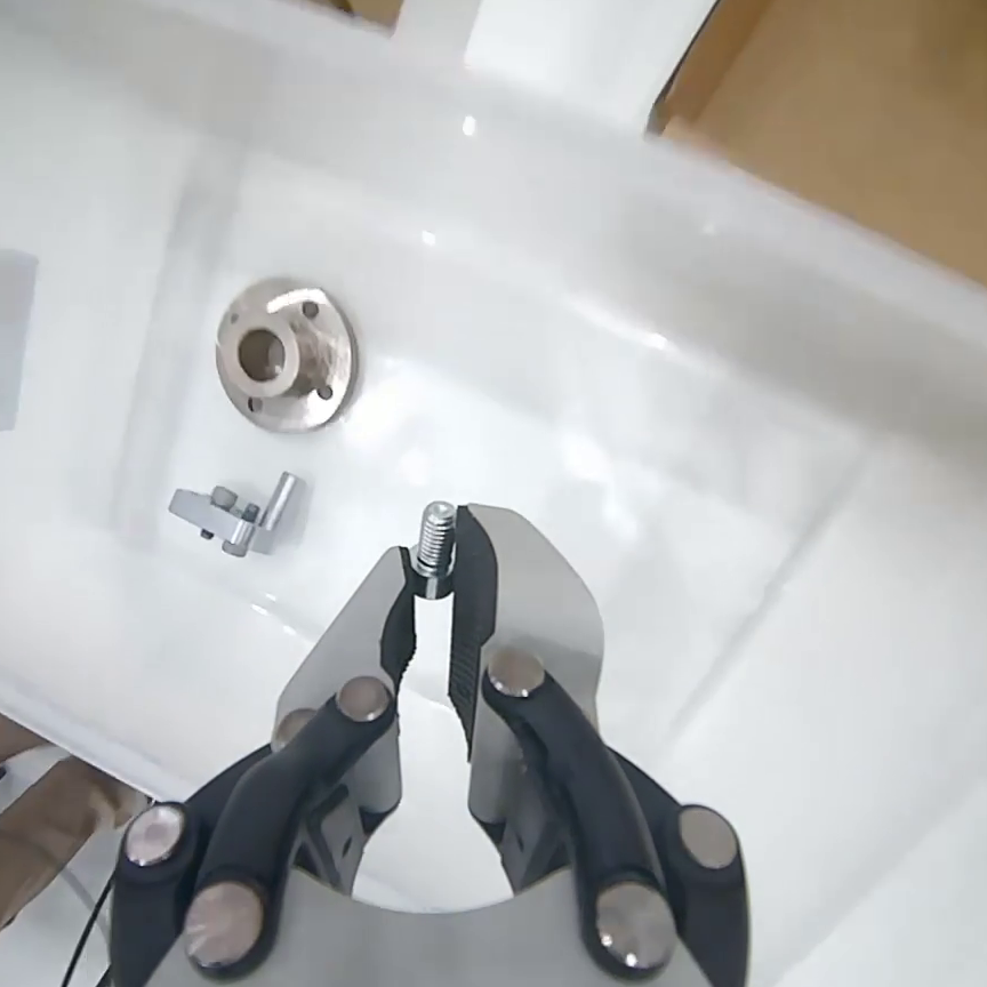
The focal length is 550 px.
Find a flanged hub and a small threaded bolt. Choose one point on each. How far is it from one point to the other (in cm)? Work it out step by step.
Flanged hub: pixel (287, 356), depth ≈ 20.0 cm
Small threaded bolt: pixel (438, 526), depth ≈ 11.7 cm
Offset across the image ≈ 8.4 cm
Depth offset = 20.0 - 11.7 = 8.3 cm
Total distance = √(offset across the image² + depth offset²) = √(8.4² + 8.3²) = 11.8 cm
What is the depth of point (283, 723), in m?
0.082
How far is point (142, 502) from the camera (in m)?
0.248
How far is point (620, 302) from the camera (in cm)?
19.3
